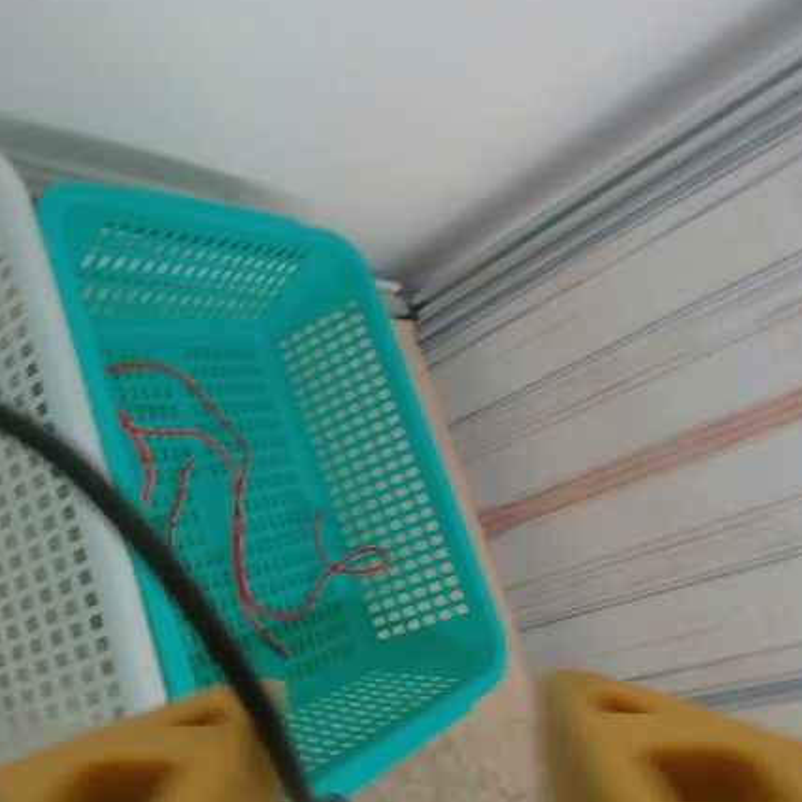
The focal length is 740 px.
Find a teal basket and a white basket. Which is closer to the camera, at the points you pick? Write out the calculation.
Teal basket: pixel (261, 306), depth ~ 58.2 cm
White basket: pixel (21, 648), depth ~ 35.0 cm
Comparison: 35.0 < 58.2
Closer to the camera: white basket
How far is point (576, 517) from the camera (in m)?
0.757
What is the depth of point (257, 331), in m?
0.599
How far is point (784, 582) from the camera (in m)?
0.639
